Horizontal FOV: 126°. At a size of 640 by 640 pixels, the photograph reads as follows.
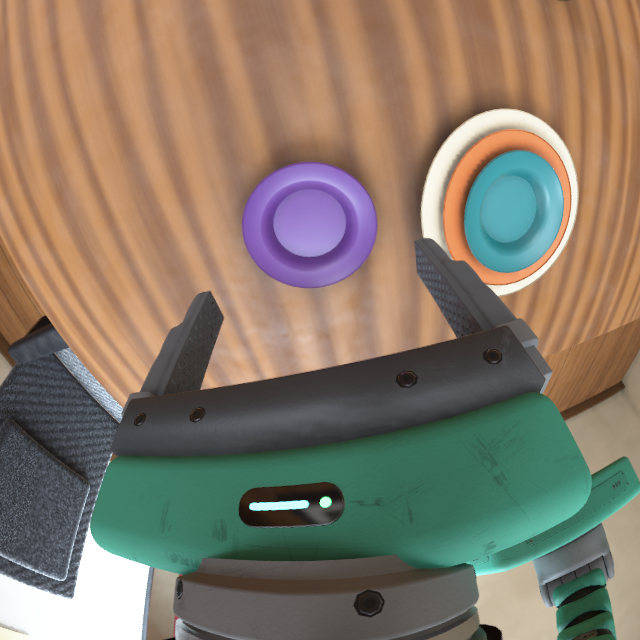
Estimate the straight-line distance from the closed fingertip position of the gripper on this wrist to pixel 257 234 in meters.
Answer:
0.082

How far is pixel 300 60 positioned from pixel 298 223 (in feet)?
0.412

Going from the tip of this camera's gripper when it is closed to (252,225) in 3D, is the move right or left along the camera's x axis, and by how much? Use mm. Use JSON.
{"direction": "left", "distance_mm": 45}

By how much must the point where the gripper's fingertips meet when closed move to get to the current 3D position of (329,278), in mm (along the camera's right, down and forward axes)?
(12, -12, 79)

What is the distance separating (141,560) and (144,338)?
294 mm

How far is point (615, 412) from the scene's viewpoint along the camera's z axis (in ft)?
5.597

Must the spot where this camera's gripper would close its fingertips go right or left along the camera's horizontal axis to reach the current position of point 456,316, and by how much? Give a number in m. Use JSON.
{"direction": "right", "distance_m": 0.055}

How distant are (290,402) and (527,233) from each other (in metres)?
0.259

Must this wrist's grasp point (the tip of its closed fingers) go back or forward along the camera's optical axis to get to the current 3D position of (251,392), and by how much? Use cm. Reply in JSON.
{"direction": "back", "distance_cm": 8.4}

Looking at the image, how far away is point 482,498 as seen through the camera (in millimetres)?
35

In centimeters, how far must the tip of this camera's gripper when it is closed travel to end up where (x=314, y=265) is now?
8.1

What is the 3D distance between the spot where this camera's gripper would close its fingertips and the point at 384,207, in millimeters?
106

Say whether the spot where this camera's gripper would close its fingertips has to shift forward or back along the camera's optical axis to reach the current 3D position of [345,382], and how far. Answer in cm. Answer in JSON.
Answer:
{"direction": "back", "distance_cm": 8.8}

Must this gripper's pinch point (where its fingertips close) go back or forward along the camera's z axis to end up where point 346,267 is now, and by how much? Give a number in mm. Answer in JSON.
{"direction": "forward", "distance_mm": 74}

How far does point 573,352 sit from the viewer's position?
145.4cm

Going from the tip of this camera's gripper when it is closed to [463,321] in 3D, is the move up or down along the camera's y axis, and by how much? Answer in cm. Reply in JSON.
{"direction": "down", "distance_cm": 2.2}

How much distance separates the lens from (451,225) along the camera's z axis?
7.84 inches

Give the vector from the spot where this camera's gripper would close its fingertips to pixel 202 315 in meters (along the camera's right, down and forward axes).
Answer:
(-0.054, 0.019, -0.015)

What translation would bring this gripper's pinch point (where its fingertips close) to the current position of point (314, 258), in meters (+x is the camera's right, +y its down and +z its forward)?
(-0.001, -0.028, 0.080)

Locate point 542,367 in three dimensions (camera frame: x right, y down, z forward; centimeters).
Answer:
(6.2, 1.3, 6.3)
